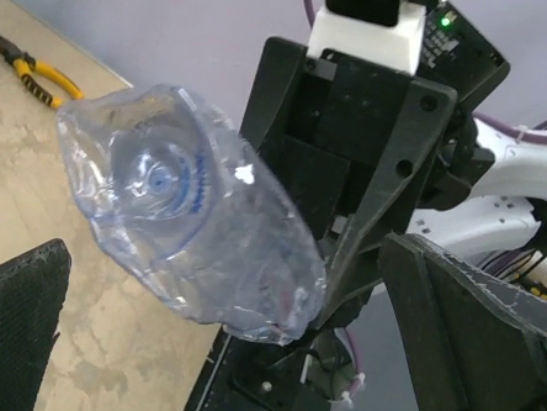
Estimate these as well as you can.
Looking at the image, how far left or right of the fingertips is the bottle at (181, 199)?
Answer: 0.5 in to the left, roughly.
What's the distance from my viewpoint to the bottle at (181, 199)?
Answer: The bottle at (181, 199) sits about 5.2 in away.
